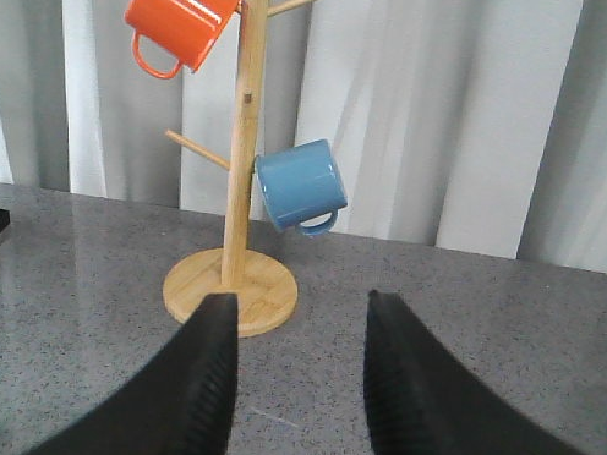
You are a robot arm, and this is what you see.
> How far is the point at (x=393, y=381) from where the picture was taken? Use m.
About 0.092 m.
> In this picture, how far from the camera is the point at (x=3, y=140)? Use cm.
About 72.0 cm.
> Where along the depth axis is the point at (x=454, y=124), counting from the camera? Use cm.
About 67.1 cm.
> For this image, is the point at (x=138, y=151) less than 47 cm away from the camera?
No.
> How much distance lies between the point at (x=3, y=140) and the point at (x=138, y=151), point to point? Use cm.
About 15.8 cm.
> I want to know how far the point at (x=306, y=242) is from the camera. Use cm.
About 71.0 cm.
